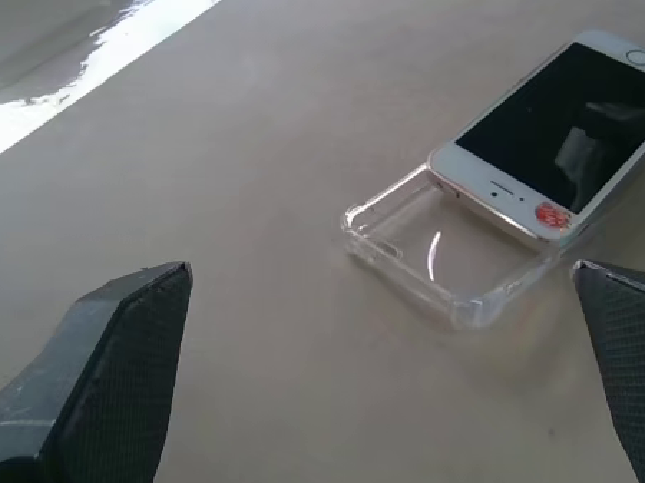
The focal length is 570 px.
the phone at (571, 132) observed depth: 0.205 meters
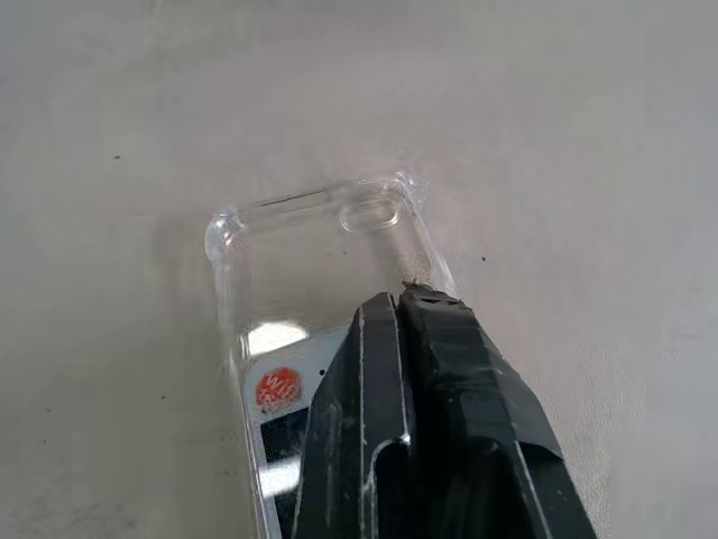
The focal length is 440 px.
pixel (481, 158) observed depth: 0.121 meters
